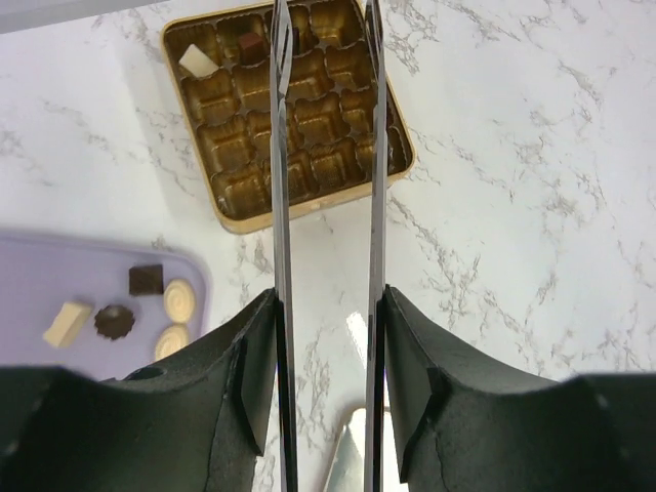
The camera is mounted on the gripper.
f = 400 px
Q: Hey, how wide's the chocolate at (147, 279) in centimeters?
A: 2.6 cm
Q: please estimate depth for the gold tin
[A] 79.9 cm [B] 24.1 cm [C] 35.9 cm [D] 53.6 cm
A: [C] 35.9 cm
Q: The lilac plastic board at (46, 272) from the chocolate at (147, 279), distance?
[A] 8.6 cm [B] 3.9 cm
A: [A] 8.6 cm
